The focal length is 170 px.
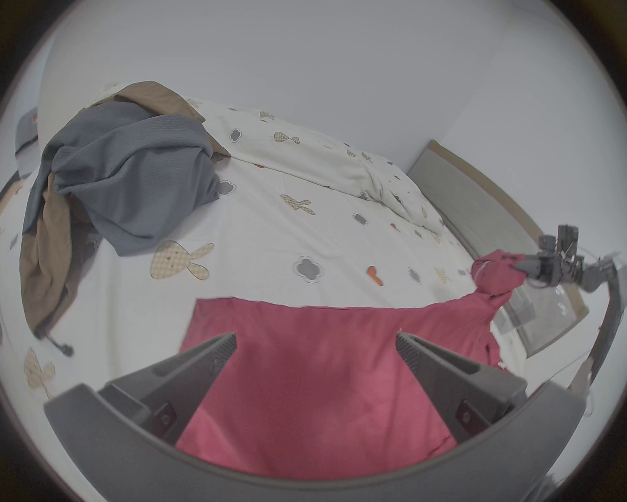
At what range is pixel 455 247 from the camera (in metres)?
0.689

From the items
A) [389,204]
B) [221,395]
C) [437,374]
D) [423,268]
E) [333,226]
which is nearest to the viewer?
[437,374]

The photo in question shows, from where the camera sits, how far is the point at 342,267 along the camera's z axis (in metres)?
0.281

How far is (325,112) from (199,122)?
80.1 cm

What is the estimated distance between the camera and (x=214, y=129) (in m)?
0.420

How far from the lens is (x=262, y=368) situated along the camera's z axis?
13.3 cm

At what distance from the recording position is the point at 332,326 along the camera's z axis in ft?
0.626

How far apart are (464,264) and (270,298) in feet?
2.769

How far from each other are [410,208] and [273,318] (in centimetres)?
60.6

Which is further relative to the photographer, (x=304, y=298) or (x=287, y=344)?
(x=304, y=298)

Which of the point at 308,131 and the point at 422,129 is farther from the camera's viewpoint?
the point at 422,129

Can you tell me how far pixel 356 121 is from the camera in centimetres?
81.0

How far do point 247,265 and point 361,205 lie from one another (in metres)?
0.405

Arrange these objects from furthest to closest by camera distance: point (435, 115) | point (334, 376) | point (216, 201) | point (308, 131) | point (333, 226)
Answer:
point (435, 115), point (308, 131), point (333, 226), point (216, 201), point (334, 376)

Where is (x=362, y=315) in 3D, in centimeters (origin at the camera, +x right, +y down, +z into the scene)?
(6.7, 8.4, 21.5)

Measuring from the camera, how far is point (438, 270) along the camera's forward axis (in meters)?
0.436

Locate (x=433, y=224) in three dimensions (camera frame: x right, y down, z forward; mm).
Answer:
(494, -114, 602)

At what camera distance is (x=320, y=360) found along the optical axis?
15.7 cm

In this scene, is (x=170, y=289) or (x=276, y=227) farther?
(x=276, y=227)

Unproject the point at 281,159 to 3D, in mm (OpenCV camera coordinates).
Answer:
(-88, -266, 446)

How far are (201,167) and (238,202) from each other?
0.302 feet

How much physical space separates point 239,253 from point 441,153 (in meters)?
1.422

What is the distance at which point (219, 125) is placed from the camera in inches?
16.76
